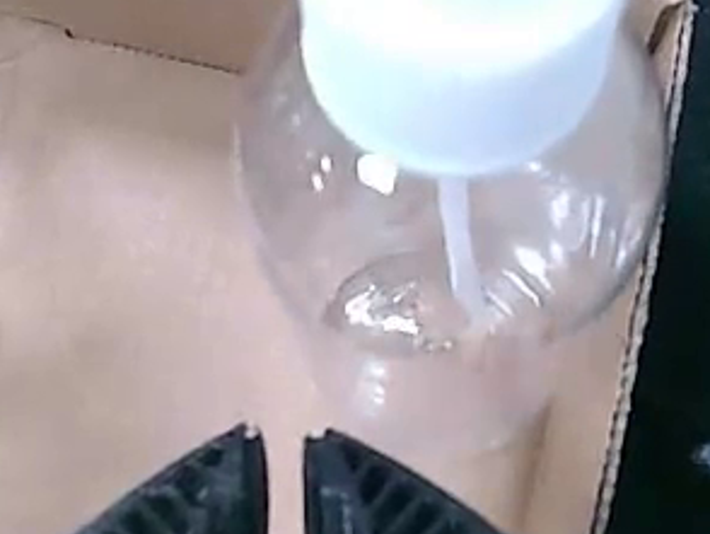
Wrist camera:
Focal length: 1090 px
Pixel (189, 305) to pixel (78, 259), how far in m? 0.021 m
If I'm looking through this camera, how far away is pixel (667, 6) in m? 0.149 m
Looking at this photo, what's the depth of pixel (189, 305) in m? 0.184 m
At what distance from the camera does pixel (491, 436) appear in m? 0.169 m
